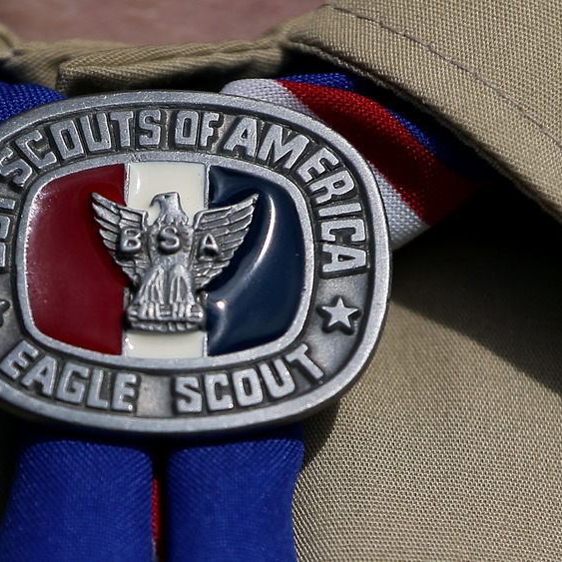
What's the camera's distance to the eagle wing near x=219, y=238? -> 4.5 inches
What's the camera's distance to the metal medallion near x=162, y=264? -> 4.5 inches
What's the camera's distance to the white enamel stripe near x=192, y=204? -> 4.6 inches
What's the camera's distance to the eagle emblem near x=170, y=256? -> 4.5 inches
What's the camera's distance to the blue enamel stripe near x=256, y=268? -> 4.5 inches
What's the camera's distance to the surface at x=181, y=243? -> 4.5 inches
